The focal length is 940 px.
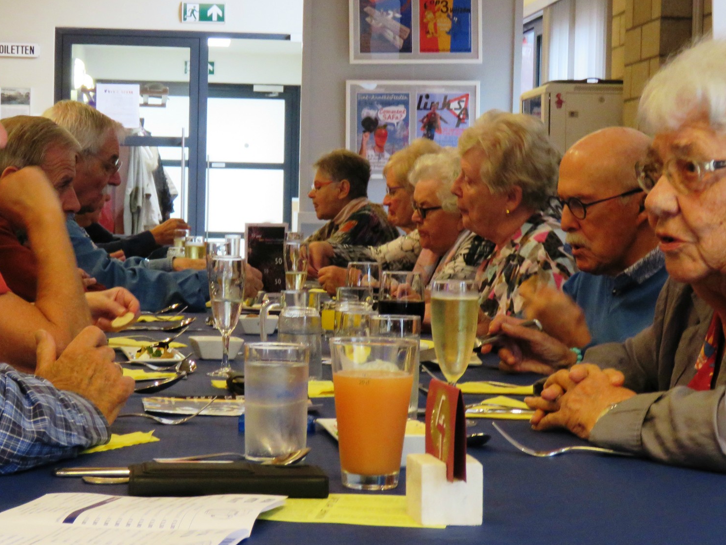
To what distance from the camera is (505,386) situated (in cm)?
167

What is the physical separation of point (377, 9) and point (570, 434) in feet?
12.8

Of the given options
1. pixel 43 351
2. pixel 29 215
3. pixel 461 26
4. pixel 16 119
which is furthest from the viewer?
pixel 461 26

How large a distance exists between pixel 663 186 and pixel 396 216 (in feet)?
10.9

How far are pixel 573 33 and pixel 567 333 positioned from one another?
4.49m

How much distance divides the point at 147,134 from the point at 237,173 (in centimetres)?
162

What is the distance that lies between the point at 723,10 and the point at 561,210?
1.32 m

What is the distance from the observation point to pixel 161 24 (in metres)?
8.38

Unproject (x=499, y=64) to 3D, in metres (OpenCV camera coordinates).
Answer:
(0.72, -1.10, 4.97)

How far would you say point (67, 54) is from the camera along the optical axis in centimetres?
830

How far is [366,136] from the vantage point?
4982 millimetres

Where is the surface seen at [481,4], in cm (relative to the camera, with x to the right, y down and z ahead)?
(62, -141, 490)

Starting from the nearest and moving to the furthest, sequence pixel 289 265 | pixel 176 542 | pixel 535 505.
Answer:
pixel 176 542, pixel 535 505, pixel 289 265

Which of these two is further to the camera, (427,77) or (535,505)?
(427,77)

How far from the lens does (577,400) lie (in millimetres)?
1277

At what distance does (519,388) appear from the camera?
1.68 meters

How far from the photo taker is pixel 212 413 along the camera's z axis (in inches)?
53.1

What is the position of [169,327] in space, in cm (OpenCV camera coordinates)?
(-53, 15, 258)

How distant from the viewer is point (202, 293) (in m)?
3.31

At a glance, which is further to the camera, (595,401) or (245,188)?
(245,188)

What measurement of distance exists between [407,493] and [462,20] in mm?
4325

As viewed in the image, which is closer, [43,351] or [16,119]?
[43,351]

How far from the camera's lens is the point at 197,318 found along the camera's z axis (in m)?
2.91
